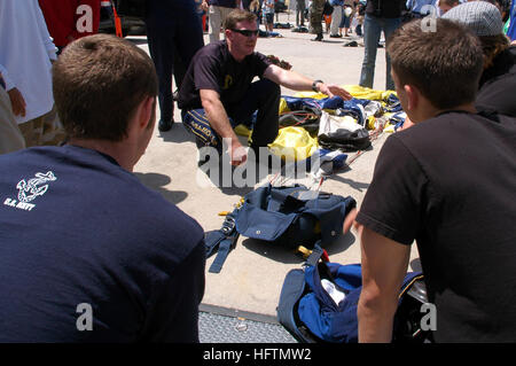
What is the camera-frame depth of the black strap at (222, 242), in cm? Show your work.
Opposite edges: (233, 212), (210, 272)
True span parallel to the image plane: about 41.4 cm
Span in pixels = sqrt((233 - 210)^2 + (272 - 212)^2) = 64 px
Focal length: about 430 px
Distance = focal length * true span / span in pixels = 430 * 41.4 / 64 = 278.2 cm
